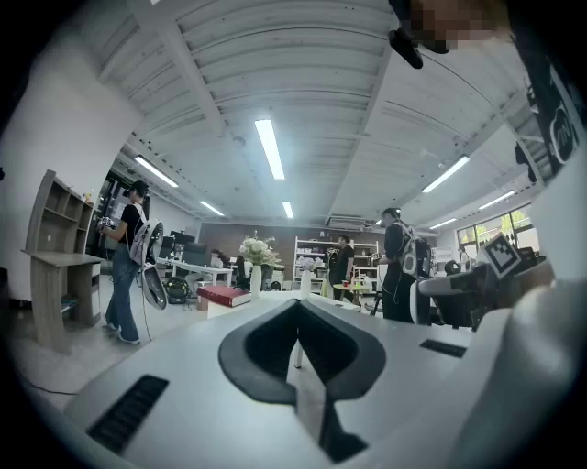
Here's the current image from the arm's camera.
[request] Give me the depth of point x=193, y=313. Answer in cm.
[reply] Close to 180.9 cm.
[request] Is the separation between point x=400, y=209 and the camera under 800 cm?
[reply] yep
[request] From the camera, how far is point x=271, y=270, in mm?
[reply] I'd estimate 4589 mm.
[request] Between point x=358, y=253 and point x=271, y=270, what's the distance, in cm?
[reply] 317.5 cm or so.
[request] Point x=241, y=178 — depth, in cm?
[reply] The camera is 306.0 cm from point x=241, y=178.
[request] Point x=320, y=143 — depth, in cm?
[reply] Depth: 199.8 cm.
